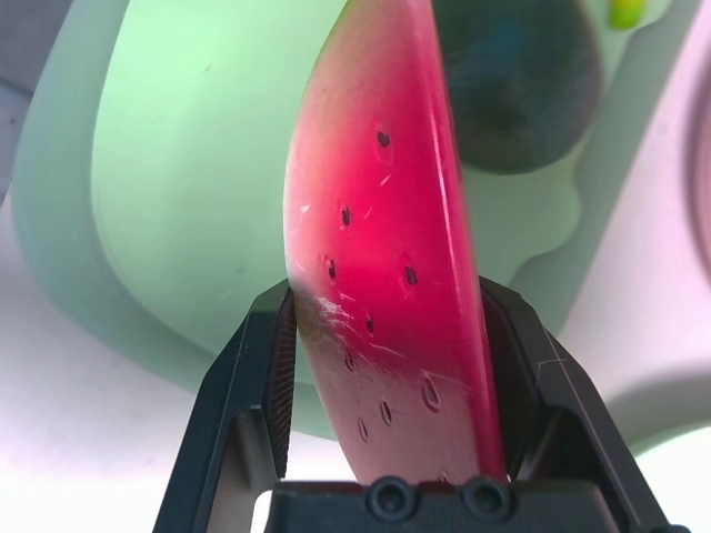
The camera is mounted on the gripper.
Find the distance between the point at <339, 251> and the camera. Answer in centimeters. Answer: 11 cm
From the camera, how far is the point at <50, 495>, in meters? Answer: 0.16 m
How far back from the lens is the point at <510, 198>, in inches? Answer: 6 in
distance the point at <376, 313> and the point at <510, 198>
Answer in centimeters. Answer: 9 cm
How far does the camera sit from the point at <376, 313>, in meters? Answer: 0.10 m
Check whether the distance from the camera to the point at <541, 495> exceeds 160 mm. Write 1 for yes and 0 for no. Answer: 0
